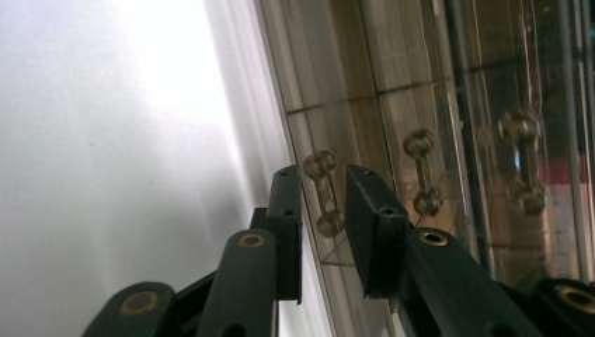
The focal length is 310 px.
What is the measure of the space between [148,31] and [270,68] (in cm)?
5.5

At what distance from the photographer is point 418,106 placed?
0.124 meters

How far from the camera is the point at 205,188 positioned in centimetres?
10.3

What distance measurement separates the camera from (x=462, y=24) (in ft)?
0.363

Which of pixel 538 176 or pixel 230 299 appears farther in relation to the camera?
pixel 538 176

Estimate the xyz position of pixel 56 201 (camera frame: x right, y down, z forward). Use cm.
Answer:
(-5.4, 0.7, 6.9)

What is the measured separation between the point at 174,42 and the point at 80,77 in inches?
1.26

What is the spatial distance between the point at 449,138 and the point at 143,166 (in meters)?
0.111

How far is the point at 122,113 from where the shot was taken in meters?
0.082

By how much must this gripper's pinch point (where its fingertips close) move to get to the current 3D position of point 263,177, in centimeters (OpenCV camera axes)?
(-2.3, -0.5, 1.4)

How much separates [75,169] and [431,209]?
119 millimetres

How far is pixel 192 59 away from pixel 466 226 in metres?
0.118

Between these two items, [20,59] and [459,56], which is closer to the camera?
[20,59]

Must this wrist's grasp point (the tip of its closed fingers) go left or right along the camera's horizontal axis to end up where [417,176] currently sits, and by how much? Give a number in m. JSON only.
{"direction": "right", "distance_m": 0.041}

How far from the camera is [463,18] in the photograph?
11.0cm

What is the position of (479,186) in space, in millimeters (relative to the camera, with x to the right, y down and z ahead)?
(73, 7, 120)

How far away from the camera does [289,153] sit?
0.441ft

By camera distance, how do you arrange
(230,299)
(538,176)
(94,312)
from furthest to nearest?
(538,176)
(94,312)
(230,299)

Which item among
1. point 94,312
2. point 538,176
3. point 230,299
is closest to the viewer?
point 230,299

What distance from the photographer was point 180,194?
9.5cm

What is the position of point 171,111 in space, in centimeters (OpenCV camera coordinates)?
(-3.9, -1.8, 9.4)

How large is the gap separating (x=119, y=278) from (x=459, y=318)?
7.8 centimetres

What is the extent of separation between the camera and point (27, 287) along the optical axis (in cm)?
6.4

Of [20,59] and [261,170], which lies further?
[261,170]

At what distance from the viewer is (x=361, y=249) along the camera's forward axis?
8.3 centimetres

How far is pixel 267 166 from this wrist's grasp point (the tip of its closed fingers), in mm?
29

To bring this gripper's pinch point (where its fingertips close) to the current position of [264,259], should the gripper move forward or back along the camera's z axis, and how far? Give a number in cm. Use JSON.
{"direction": "back", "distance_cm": 5.2}
